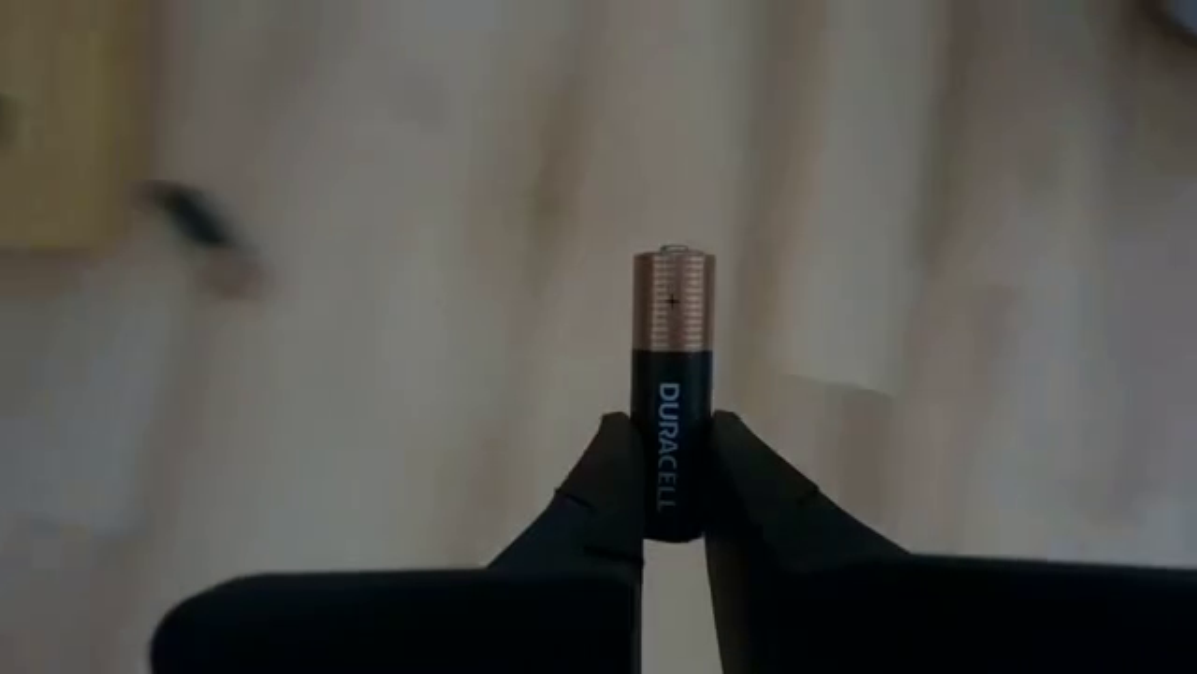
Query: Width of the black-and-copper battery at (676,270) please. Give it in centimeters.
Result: about 1.3 cm
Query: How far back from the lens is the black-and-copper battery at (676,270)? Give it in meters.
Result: about 0.100 m
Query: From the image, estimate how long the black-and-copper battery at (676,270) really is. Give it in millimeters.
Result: about 47 mm
